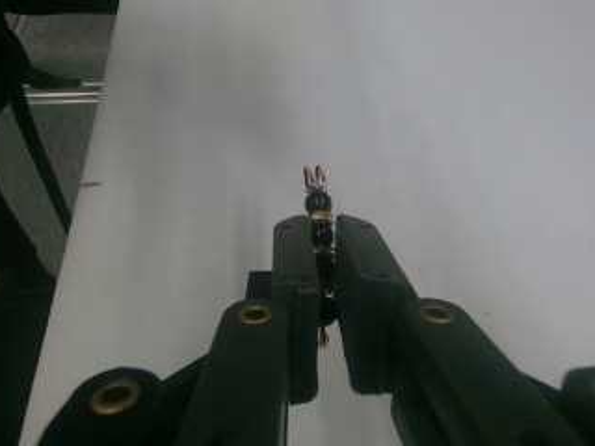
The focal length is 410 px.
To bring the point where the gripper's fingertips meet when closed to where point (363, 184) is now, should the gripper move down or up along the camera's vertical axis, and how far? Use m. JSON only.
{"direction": "up", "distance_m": 0.023}

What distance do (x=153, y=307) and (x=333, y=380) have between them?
69 millimetres

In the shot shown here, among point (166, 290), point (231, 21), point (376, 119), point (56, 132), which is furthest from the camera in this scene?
point (56, 132)

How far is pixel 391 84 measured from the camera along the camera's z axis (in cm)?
21.7

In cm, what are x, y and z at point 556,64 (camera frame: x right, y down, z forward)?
(14.7, -9.0, 23.5)

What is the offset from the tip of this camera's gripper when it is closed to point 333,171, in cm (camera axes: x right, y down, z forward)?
(1.3, -3.0, 7.1)

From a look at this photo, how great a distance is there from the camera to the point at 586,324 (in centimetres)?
15.4

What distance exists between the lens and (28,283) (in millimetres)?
418

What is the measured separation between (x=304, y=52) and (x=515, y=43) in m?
0.13

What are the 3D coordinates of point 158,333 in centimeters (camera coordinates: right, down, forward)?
(-4.9, 3.9, 14.1)

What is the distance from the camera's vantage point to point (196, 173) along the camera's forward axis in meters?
0.18

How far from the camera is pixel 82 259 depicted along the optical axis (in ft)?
0.50

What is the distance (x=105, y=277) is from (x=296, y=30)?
0.17 m

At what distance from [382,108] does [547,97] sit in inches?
3.59

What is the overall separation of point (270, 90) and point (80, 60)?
129.2 centimetres

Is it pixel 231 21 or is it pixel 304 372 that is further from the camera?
pixel 231 21

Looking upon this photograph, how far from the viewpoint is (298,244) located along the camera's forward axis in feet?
0.28

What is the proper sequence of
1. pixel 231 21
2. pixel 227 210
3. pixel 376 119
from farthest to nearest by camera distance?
1. pixel 231 21
2. pixel 376 119
3. pixel 227 210

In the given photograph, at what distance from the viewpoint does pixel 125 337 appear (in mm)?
139

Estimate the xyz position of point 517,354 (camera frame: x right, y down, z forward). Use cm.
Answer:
(7.8, 4.6, 14.6)

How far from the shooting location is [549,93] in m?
0.22

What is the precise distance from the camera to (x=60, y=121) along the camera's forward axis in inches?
43.37

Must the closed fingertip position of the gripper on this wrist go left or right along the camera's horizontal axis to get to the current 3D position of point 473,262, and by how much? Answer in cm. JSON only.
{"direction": "right", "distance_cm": 6.6}

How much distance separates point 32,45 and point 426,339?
1.58 meters

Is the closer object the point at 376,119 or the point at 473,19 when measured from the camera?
the point at 376,119

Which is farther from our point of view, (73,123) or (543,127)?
(73,123)

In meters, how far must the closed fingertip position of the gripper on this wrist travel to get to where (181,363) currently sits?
0.06
